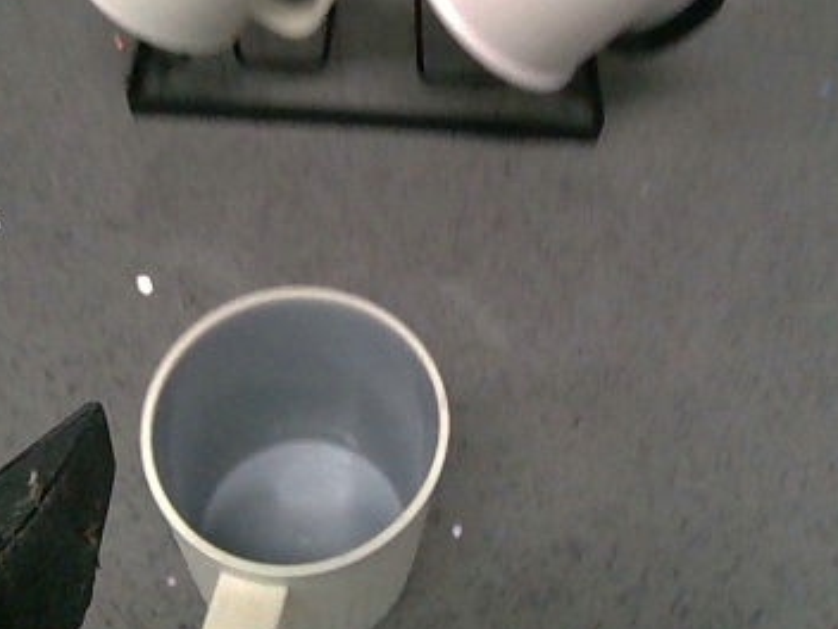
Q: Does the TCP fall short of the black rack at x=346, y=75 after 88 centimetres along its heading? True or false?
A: False.
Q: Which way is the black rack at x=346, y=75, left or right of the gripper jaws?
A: That's left.
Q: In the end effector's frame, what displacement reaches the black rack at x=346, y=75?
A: Move the gripper 4.0 centimetres to the left, 10.4 centimetres down and 36.4 centimetres forward.
